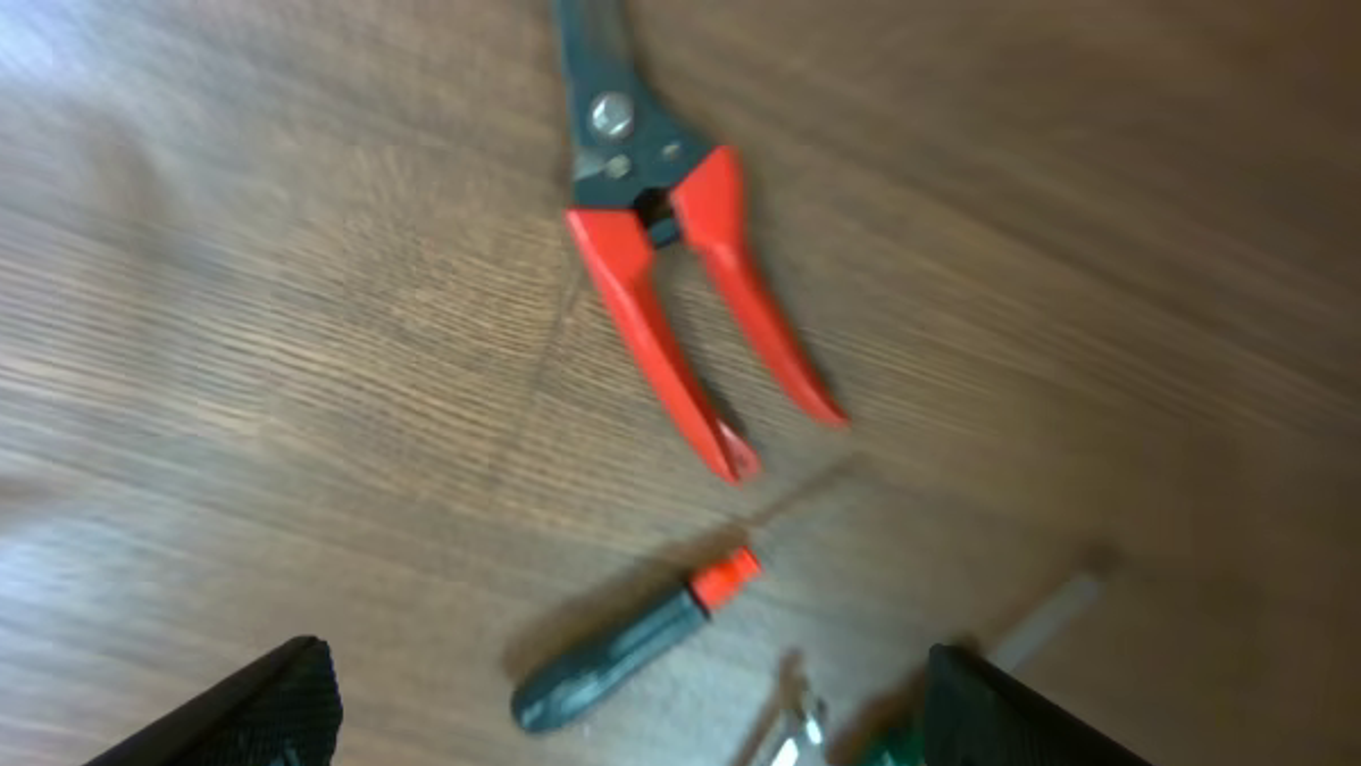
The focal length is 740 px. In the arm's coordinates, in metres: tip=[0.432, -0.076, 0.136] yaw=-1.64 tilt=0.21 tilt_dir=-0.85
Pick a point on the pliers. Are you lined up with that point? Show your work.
Pliers: at (657, 178)
Where the gripper would land: (561, 389)
Gap right in the picture ≈ 0.028 m
Gap up in the picture ≈ 0.064 m
Picture right, in the arm's axes = (cos(yaw), sin(yaw)) = (cos(-1.64), sin(-1.64)) = (-0.069, -0.998)
Picture up, in the arm's axes = (-sin(yaw), cos(yaw)) = (0.998, -0.069)
Move = gap right × picture right + gap up × picture up = 0.028 × (-0.069, -0.998) + 0.064 × (0.998, -0.069) = (0.062, -0.032) m
Target = tip + move = (0.432, -0.076) + (0.062, -0.032) = (0.494, -0.108) m
Length of the move = √(0.062² + (-0.032)²) = 0.070 m
Lined up (within 0.02 m)? 0.070 ≥ 0.02, so no
